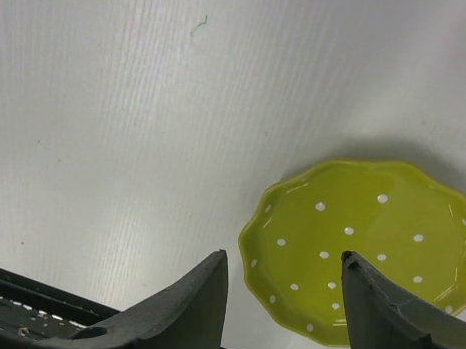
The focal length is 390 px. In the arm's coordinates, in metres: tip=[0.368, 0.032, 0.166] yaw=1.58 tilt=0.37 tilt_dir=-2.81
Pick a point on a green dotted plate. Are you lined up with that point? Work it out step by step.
Green dotted plate: at (381, 210)
Going straight down, the gripper lands at: (310, 126)
Gap right in the image ≈ 0.056 m
Gap up in the image ≈ -0.062 m
Image right, in the arm's axes = (cos(yaw), sin(yaw)) = (cos(1.58), sin(1.58)) = (-0.009, 1.000)
Image up, in the arm's axes = (-sin(yaw), cos(yaw)) = (-1.000, -0.009)
Move = gap right × image right + gap up × image up = 0.056 × (-0.009, 1.000) + (-0.062) × (-1.000, -0.009) = (0.061, 0.057) m
Target = tip + move = (0.368, 0.032) + (0.061, 0.057) = (0.429, 0.089) m
Distance to move = √(0.061² + 0.057²) = 0.083 m
Lined up (within 0.02 m)? 0.083 ≥ 0.02, so no
